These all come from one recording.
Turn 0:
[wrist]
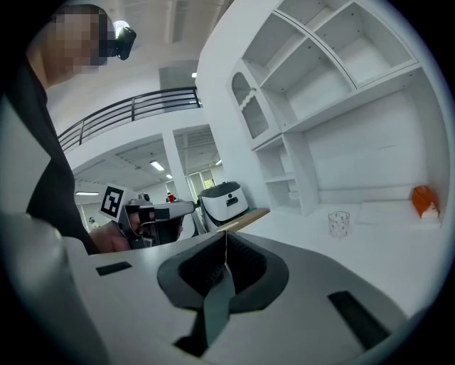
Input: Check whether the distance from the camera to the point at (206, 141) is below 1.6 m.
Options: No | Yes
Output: No
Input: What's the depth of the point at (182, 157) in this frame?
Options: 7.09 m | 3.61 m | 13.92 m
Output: 3.61 m
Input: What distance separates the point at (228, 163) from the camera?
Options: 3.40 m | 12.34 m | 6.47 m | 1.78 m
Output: 1.78 m
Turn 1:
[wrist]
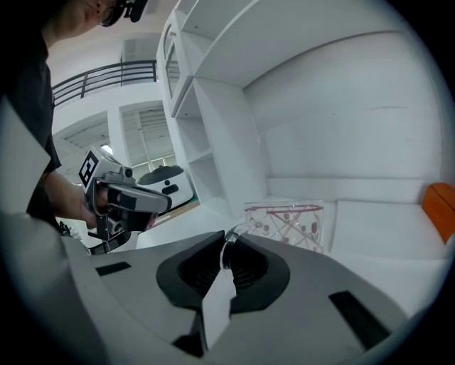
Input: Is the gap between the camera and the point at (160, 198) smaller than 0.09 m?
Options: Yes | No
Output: No
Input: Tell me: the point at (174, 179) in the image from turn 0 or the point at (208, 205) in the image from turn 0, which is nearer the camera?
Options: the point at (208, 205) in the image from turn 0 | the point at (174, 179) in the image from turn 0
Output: the point at (208, 205) in the image from turn 0
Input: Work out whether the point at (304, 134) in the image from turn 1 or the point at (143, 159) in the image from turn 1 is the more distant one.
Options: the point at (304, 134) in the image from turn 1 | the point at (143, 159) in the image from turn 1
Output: the point at (143, 159) in the image from turn 1
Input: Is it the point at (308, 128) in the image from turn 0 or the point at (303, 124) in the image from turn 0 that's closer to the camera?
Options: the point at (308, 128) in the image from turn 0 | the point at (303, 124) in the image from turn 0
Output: the point at (303, 124) in the image from turn 0
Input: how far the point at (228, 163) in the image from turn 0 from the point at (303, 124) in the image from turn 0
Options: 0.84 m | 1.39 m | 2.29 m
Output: 1.39 m
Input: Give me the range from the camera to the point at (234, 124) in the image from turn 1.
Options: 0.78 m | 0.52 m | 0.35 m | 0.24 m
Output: 0.35 m
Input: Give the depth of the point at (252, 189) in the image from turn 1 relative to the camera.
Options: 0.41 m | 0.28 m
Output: 0.41 m
